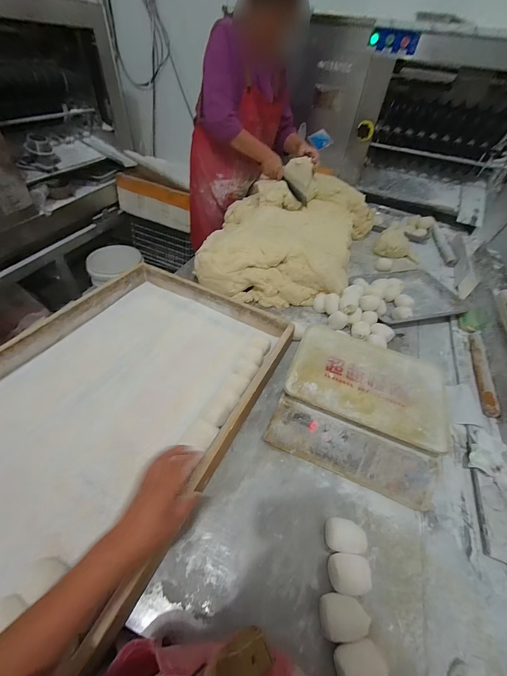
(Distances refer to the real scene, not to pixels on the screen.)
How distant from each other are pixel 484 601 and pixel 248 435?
1.547 feet

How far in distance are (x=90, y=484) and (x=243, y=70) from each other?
135.8cm

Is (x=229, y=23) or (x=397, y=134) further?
(x=397, y=134)

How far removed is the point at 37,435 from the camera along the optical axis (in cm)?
55.8

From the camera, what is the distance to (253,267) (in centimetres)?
88.4

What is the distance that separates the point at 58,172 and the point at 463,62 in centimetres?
196.5

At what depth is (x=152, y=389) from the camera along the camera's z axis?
641mm

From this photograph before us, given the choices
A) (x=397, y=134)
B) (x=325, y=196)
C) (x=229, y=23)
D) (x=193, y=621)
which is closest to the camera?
(x=193, y=621)

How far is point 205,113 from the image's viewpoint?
1.053 metres

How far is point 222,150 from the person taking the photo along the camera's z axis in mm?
1137

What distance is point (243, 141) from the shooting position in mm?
1018

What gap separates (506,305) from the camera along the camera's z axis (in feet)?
2.969

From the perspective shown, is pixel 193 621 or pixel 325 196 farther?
pixel 325 196

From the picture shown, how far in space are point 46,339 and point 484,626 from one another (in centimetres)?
101.8

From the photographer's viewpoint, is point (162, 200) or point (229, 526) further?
point (162, 200)

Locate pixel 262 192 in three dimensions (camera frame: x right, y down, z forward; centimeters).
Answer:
(3.7, -59.1, 111.3)

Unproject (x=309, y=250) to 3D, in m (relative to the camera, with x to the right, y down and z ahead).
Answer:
(0.185, -0.288, 0.908)

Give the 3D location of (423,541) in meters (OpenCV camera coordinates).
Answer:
(0.310, 0.372, 0.502)

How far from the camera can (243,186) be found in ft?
4.221

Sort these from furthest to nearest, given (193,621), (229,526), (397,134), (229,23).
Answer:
1. (397,134)
2. (229,23)
3. (229,526)
4. (193,621)

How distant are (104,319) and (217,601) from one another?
2.242 feet

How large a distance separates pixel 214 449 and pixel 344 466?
10.50 inches

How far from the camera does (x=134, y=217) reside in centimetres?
183.6
